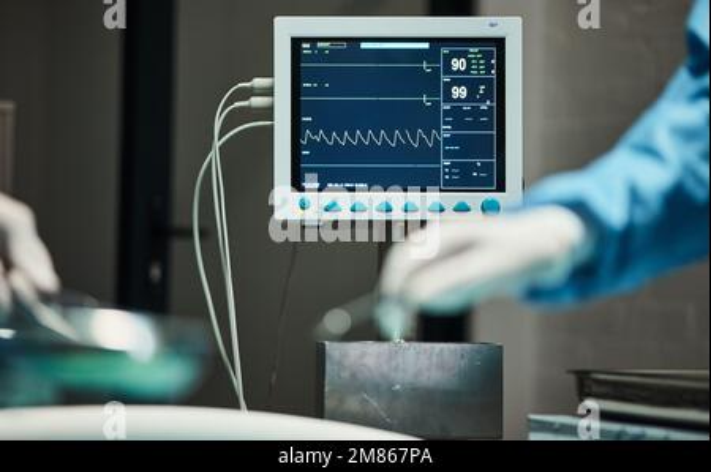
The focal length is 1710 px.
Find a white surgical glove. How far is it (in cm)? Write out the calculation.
Position in the image: (477, 264)
Endpoints: (381, 295), (586, 229)
Apparent size = √((586 - 381)² + (295 - 229)²) = 215 px
Real size ≈ 16.9 cm
Distance = focal length · real size / apparent size = 1710 · 16.9 / 215 = 134.4 cm
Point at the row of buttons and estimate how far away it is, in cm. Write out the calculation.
Position in the image: (406, 207)
Endpoints: (299, 207), (500, 207)
Apparent size = 500 - 299 = 201 px
Real size ≈ 25.5 cm
Distance = focal length · real size / apparent size = 1710 · 25.5 / 201 = 216.9 cm
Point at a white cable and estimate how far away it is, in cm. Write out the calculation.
Position in the image: (225, 215)
Endpoints: (237, 86), (240, 404)
Apparent size = √((240 - 237)² + (404 - 86)²) = 318 px
Real size ≈ 42.5 cm
Distance = focal length · real size / apparent size = 1710 · 42.5 / 318 = 228.5 cm
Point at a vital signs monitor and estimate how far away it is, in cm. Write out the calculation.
Position in the image: (397, 116)
Endpoints: (277, 125), (520, 109)
Apparent size = √((520 - 277)² + (125 - 109)²) = 244 px
Real size ≈ 30.9 cm
Distance = focal length · real size / apparent size = 1710 · 30.9 / 244 = 216.6 cm
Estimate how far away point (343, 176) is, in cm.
216.2
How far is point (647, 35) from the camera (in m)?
2.079
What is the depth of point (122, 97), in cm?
234.5
